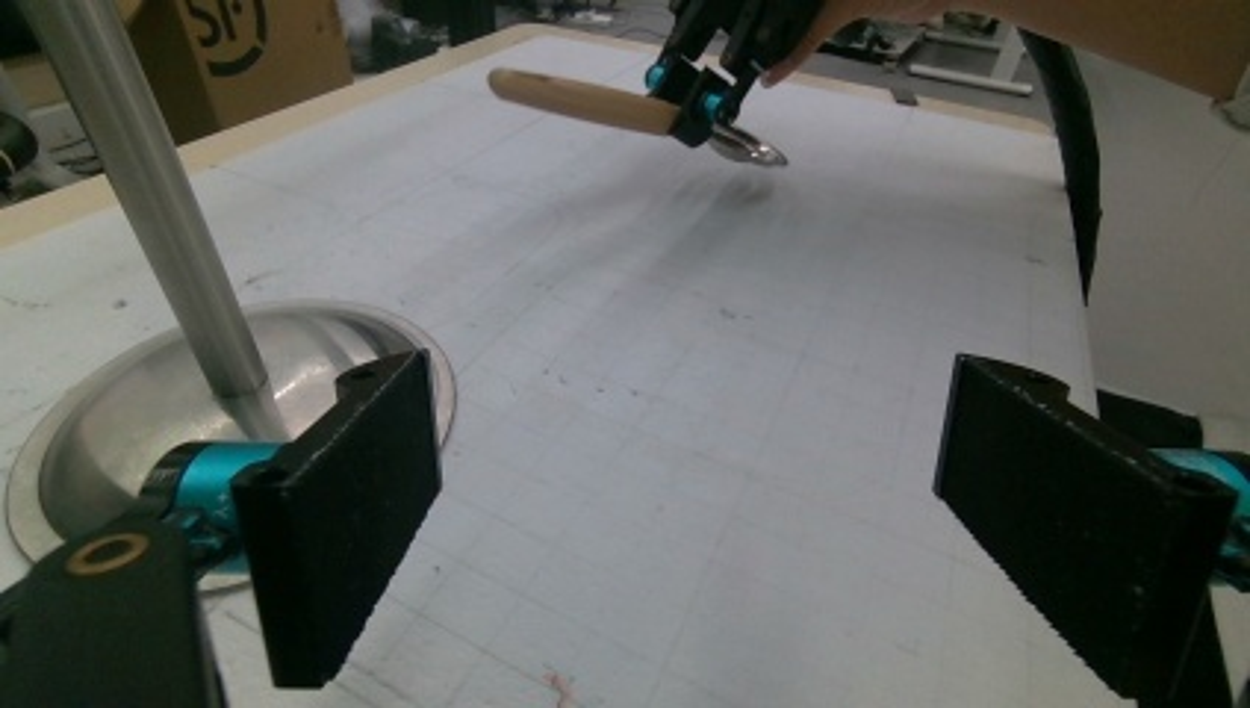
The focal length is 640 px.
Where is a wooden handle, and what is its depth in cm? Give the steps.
Pixel: (588, 101)
Edges: (492, 79), (673, 121)
Size in pixels = sqrt((673 - 492)**2 + (121 - 79)**2) = 186 px
Physical size ~ 10.2 cm
Distance from the camera = focal length * physical size / size in pixels = 640 * 10.2 / 186 = 35.1 cm
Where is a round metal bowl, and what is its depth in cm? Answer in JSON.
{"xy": [140, 408], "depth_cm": 23.7}
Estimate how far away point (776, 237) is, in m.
0.390
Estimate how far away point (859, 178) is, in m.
0.467
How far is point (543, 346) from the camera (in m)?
0.294
